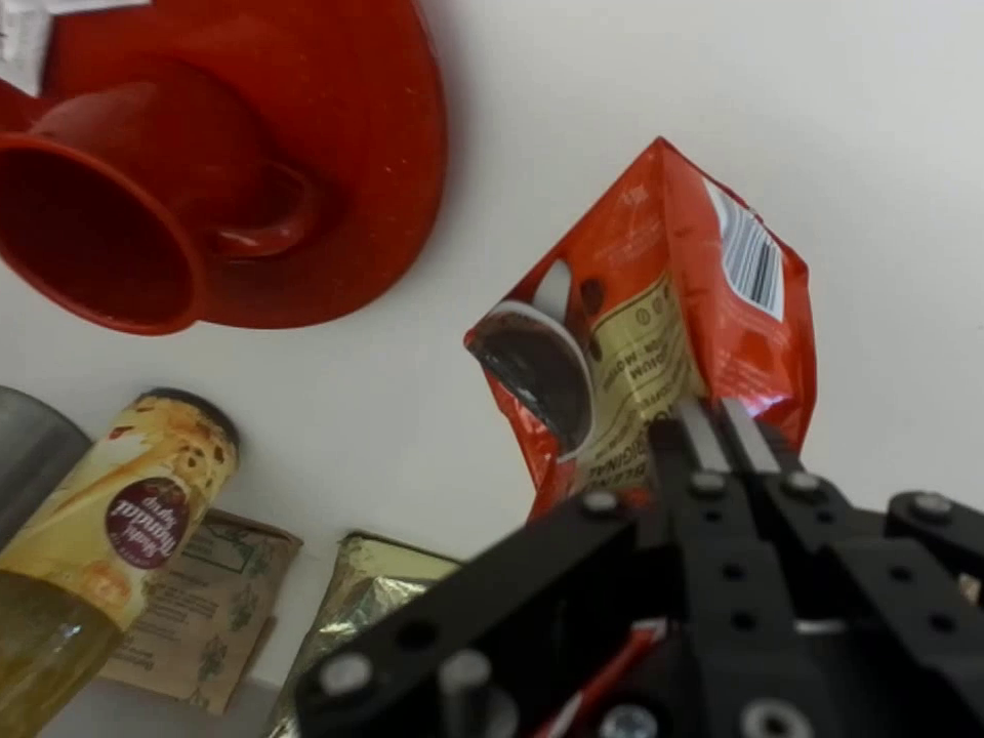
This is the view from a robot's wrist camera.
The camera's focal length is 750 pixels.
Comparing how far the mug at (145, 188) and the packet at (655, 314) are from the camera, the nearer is the packet.
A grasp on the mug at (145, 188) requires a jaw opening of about 113 mm.
